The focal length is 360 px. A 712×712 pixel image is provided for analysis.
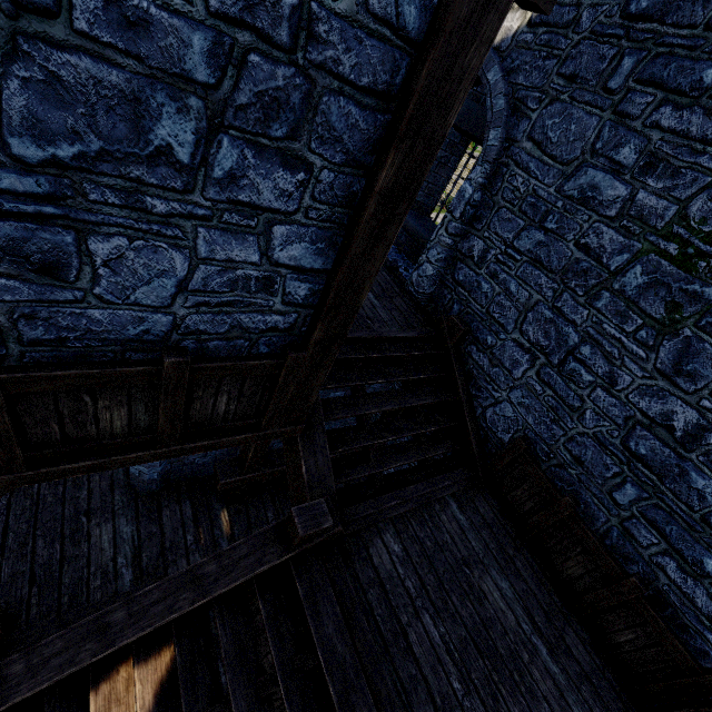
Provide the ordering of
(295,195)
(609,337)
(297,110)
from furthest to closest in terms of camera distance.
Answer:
(609,337), (295,195), (297,110)

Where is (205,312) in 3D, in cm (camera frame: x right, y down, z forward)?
(-105, -31, 247)

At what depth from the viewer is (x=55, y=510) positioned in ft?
18.8

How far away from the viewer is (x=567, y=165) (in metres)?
4.68

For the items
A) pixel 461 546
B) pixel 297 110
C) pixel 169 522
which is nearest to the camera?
pixel 297 110

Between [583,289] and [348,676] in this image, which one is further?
[583,289]

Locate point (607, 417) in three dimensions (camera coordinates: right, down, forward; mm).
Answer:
(3130, 767, 4422)

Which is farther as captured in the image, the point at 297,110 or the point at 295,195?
the point at 295,195

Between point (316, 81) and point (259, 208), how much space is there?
2.31ft

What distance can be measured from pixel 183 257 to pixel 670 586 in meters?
5.87

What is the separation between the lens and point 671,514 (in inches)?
156

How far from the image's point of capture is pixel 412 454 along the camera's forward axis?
5309 millimetres

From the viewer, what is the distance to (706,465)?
12.2ft

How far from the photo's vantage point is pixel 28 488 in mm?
5789

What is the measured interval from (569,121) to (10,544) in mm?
9798

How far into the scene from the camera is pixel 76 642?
3330 mm

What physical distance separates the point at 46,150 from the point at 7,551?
21.0 ft

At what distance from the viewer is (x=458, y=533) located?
488 centimetres

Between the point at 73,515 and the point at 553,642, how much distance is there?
23.5 feet

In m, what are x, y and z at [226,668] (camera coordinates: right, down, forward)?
(-1.18, 2.84, 3.24)

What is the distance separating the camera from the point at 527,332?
17.1 feet

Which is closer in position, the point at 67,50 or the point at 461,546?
the point at 67,50

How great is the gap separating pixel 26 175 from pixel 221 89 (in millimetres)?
936
